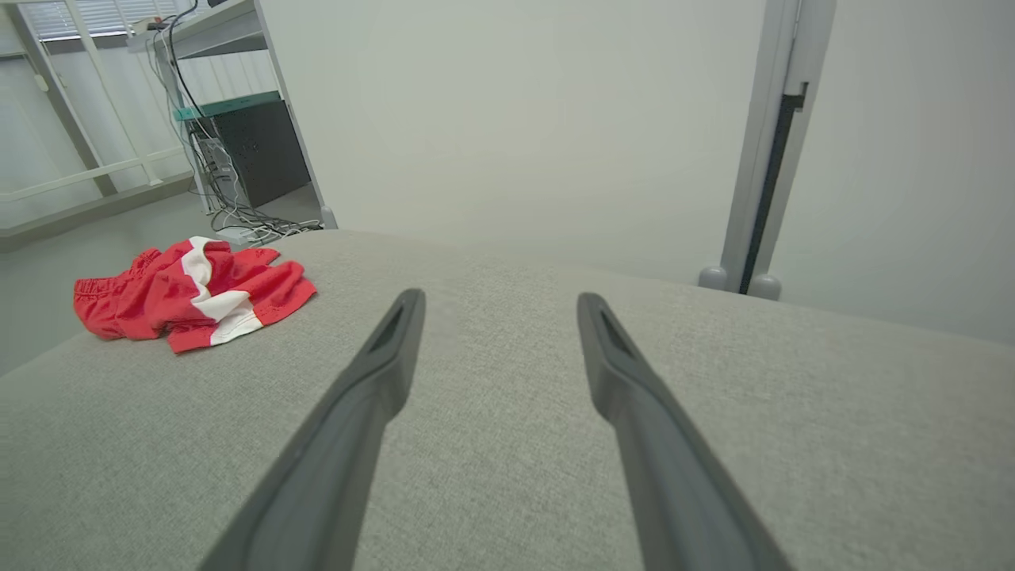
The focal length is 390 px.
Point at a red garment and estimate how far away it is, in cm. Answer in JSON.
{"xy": [195, 290], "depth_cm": 35.0}
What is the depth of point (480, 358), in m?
0.277
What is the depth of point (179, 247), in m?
0.390
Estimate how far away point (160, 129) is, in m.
2.413
